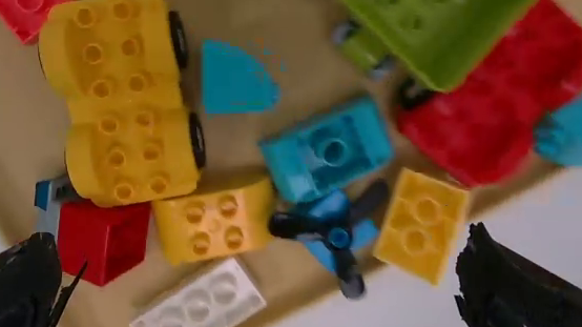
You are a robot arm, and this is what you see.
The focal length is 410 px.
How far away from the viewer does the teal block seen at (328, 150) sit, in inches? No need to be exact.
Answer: About 8 inches
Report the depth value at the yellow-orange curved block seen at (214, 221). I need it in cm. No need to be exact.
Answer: About 20 centimetres
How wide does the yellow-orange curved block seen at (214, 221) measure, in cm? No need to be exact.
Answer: About 4 centimetres
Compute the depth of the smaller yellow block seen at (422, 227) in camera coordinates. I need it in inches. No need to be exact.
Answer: About 8 inches
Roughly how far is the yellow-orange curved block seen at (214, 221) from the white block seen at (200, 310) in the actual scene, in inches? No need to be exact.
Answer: About 2 inches
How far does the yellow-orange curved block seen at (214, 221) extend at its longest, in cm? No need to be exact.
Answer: About 6 centimetres
